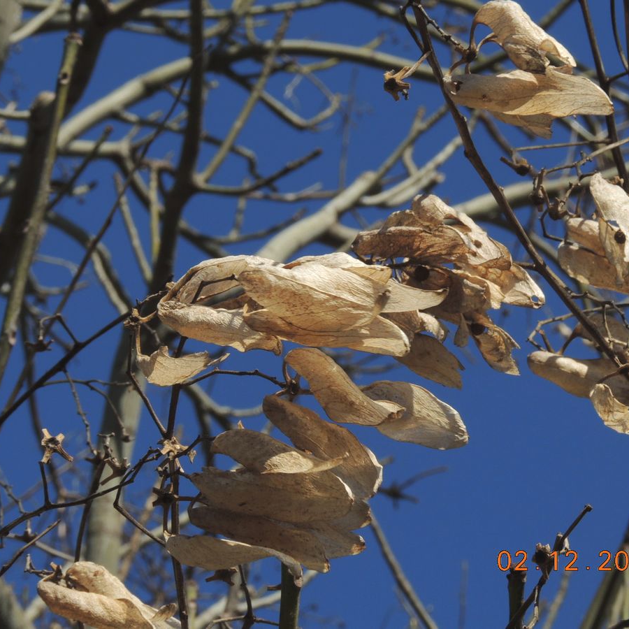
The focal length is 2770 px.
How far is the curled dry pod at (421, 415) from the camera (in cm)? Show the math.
Edges: (361, 391), (458, 411)
Physical span ≈ 4.8 cm
Span in the image = √((458 - 361)² + (411 - 391)²) = 99 px
Distance = focal length · physical span / span in the image = 2770 · 4.8 / 99 = 134.3 cm
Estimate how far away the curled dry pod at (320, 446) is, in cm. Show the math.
Edges: (266, 396), (378, 488)
Physical span ≈ 7.0 cm
Span in the image = √((378 - 266)² + (488 - 396)²) = 145 px
Distance = focal length · physical span / span in the image = 2770 · 7.0 / 145 = 133.7 cm
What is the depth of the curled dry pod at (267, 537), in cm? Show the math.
Edges: (189, 510), (329, 560)
Physical span ≈ 7.1 cm
Span in the image = √((329 - 189)² + (560 - 510)²) = 149 px
Distance = focal length · physical span / span in the image = 2770 · 7.1 / 149 = 132.0 cm
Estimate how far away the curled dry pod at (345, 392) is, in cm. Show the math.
Edges: (285, 356), (381, 423)
Physical span ≈ 5.6 cm
Span in the image = √((381 - 285)² + (423 - 356)²) = 117 px
Distance = focal length · physical span / span in the image = 2770 · 5.6 / 117 = 132.6 cm
